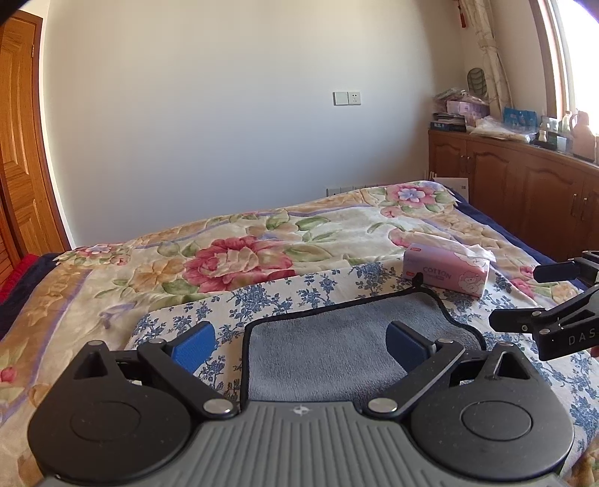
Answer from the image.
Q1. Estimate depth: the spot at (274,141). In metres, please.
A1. 1.504

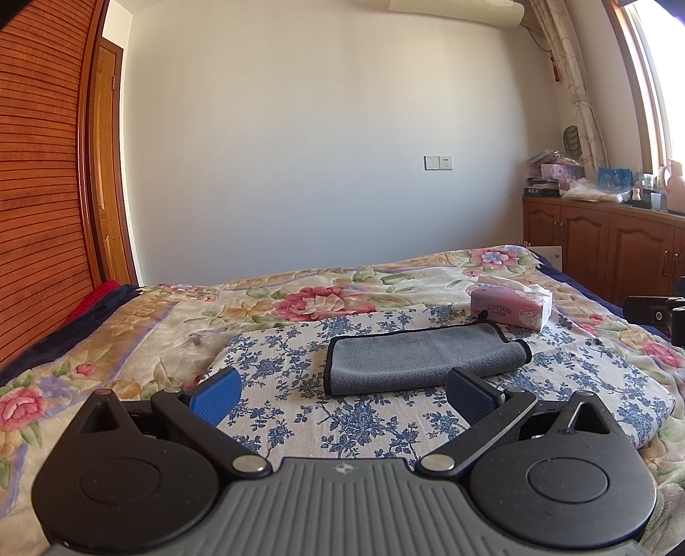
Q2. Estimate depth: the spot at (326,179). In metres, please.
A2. 1.710

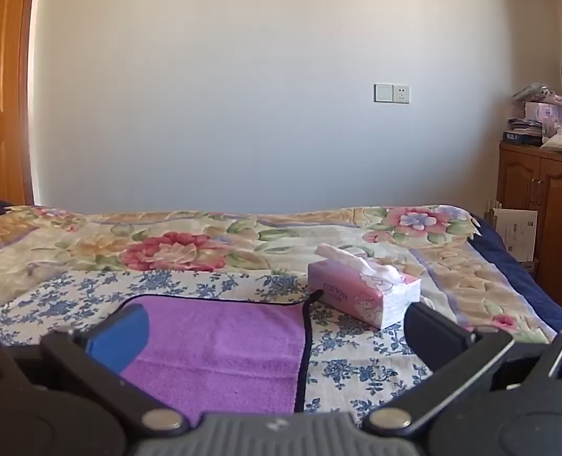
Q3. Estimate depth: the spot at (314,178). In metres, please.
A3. 1.837

